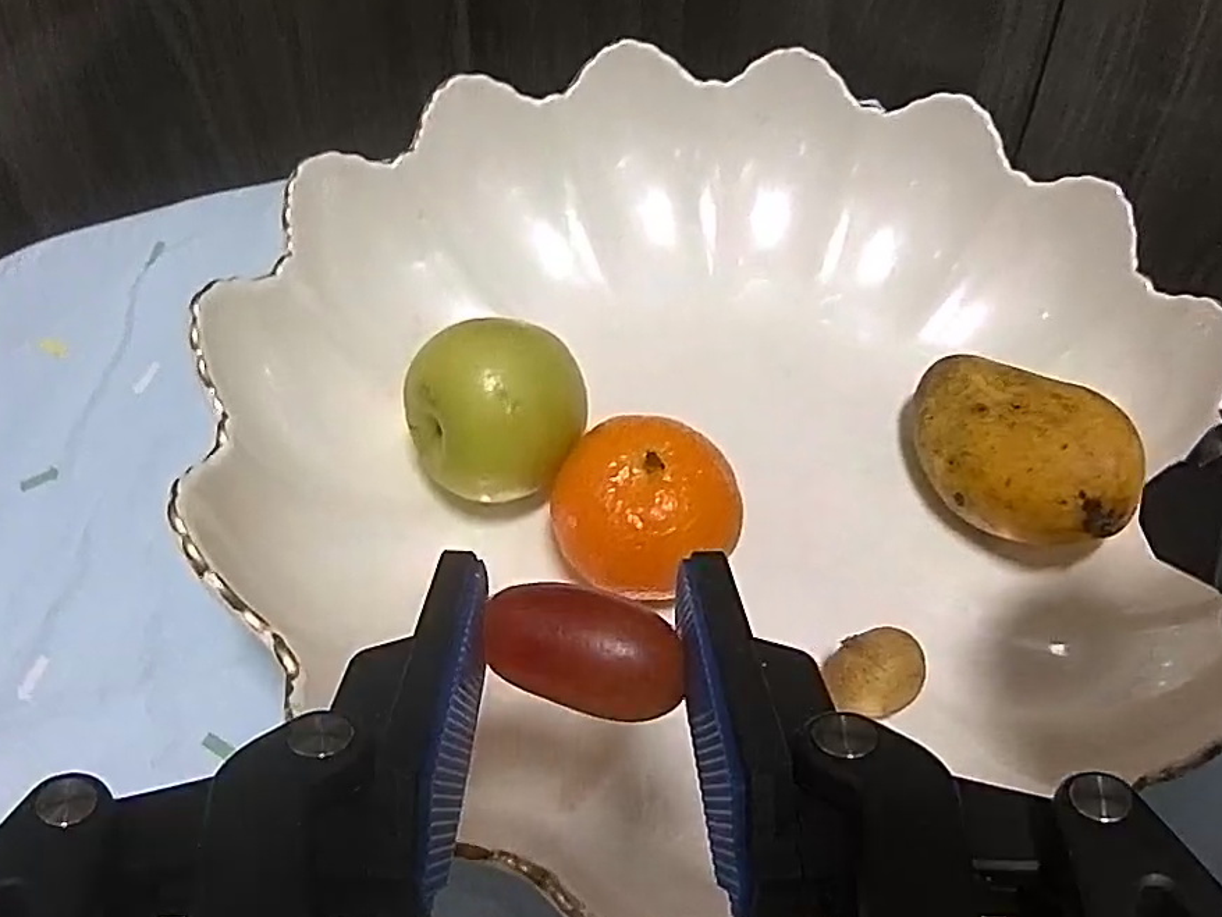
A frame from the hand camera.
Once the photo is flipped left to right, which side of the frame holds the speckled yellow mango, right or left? left
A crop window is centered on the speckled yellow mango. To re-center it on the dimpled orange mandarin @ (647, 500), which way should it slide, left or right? left
